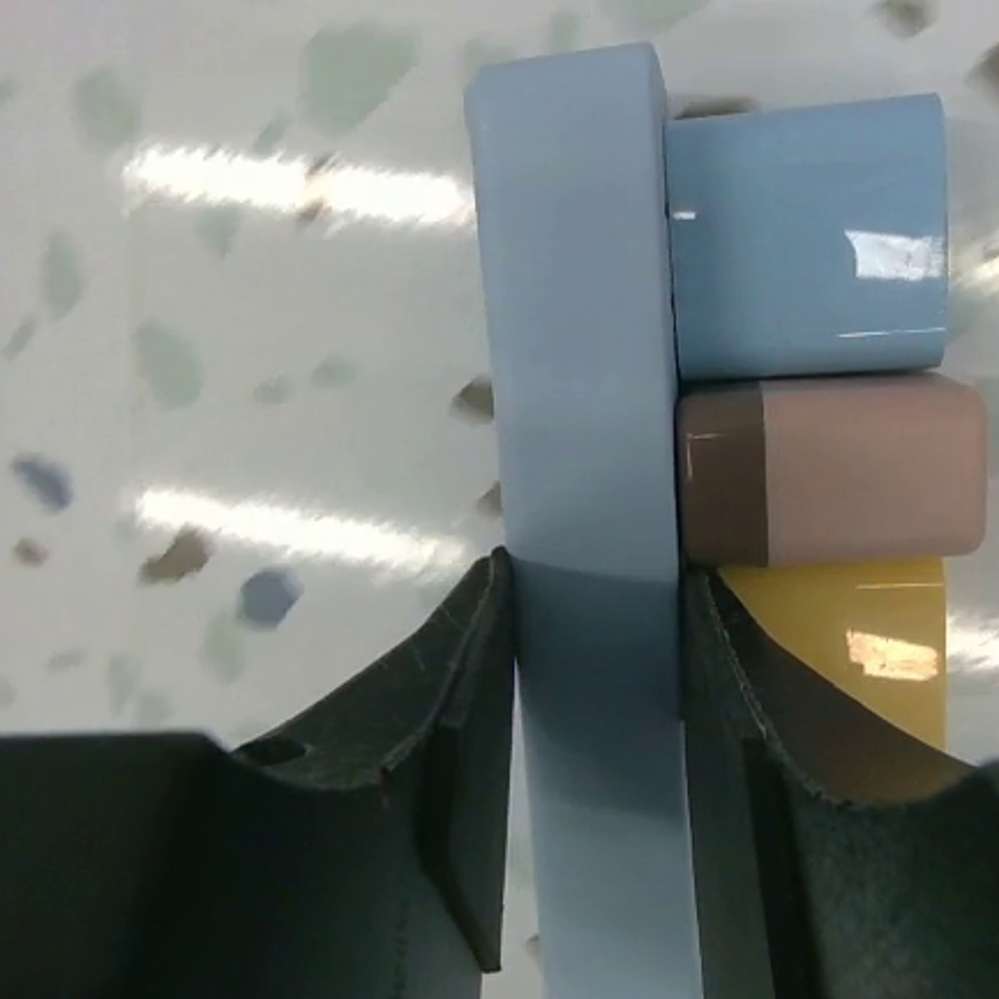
In the picture, would the blue plug seen at (x=810, y=229) be moved right or left to get to the light blue power strip?
left
Seen from the wrist camera, is moving the light blue power strip toward the yellow plug seen at (x=834, y=647) a move to the right or to the left?
right
Is the width of the pinkish-brown plug seen at (x=845, y=469) smaller than 0.6 inches? True or false?
False
For the yellow plug seen at (x=834, y=647) to reach the light blue power strip, which vertical direction in the image does it need to move?
up
